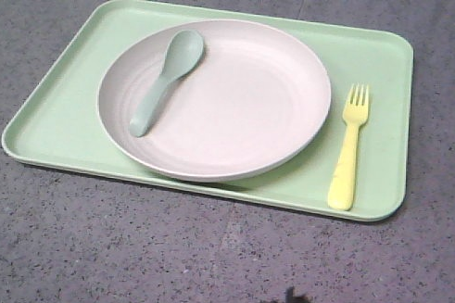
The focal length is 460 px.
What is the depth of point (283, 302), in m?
0.35
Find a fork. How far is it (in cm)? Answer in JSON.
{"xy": [340, 195], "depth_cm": 39.5}
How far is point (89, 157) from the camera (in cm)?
42.8
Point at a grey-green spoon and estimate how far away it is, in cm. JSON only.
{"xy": [186, 46], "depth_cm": 49.5}
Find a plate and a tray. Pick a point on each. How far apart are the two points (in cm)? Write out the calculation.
Plate: pixel (252, 104), depth ≈ 46.9 cm
Tray: pixel (56, 132), depth ≈ 44.6 cm
Gap in the image plane ≈ 19.1 cm
Depth gap = 46.9 - 44.6 = 2.3 cm
Straight-line distance = √(gap in the image plane² + depth gap²) = √(19.1² + 2.3²) = 19.2 cm
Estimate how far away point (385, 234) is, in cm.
38.3
